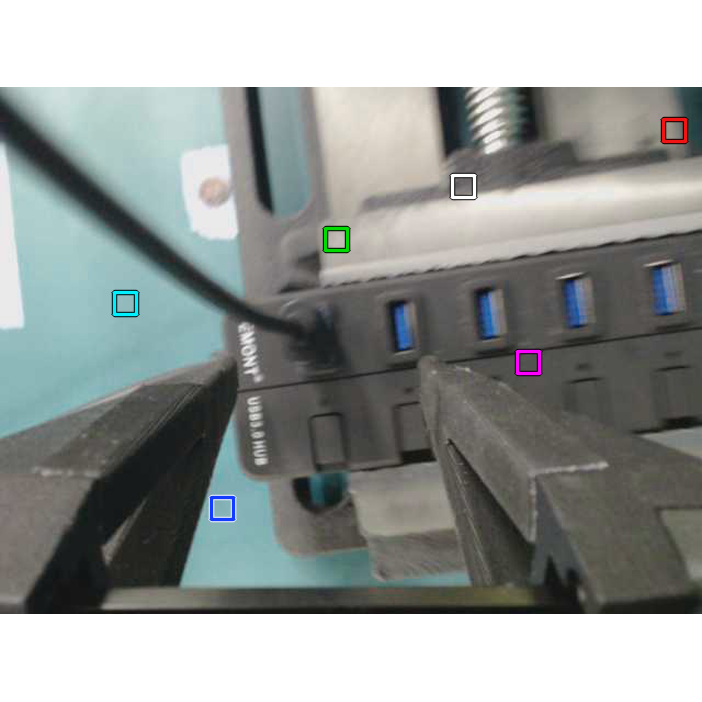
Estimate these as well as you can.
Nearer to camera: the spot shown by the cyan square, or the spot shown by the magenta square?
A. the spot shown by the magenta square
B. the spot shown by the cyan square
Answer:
A
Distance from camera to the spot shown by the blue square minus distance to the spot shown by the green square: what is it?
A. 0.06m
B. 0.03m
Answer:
A
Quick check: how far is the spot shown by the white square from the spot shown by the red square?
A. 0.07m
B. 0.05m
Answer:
A
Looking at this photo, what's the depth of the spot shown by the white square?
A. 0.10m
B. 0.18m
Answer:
B
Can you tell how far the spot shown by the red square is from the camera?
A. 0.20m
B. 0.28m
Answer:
A
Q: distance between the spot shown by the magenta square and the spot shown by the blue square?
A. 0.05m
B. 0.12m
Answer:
B
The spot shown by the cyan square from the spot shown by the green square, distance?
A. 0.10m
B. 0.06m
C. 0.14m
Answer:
A
